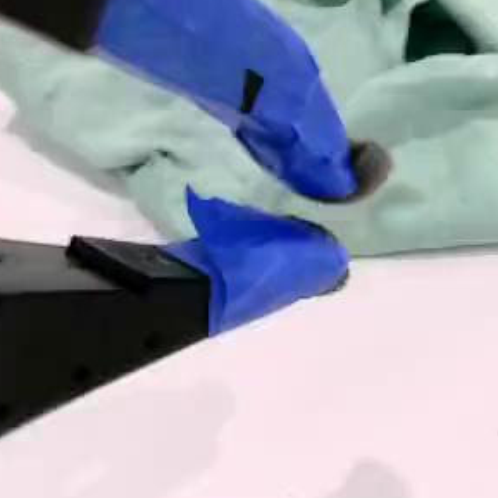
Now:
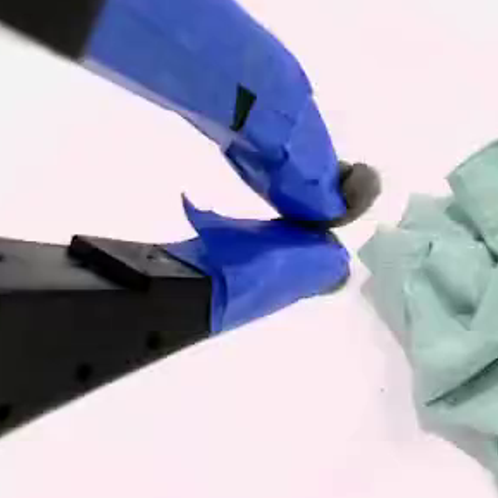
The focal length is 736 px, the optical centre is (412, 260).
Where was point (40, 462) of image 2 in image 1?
out of view
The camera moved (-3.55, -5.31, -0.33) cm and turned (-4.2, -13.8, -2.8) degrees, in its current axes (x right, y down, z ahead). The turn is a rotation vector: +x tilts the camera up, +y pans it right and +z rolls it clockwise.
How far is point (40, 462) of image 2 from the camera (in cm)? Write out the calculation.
In image 1: out of view, so can't triangulate
Depth ≈ 29.1 cm
